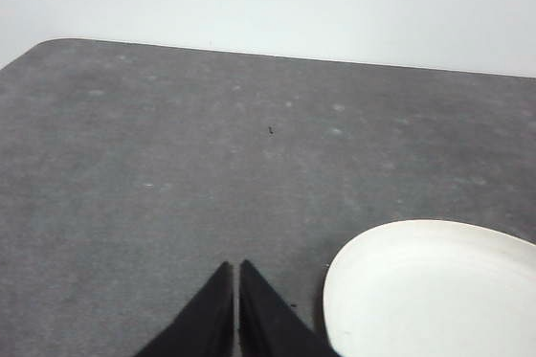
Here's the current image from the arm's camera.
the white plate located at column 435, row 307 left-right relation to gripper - Right
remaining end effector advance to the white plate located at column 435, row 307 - 12.8 cm
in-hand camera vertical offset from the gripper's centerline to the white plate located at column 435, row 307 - Down: 11.2 cm
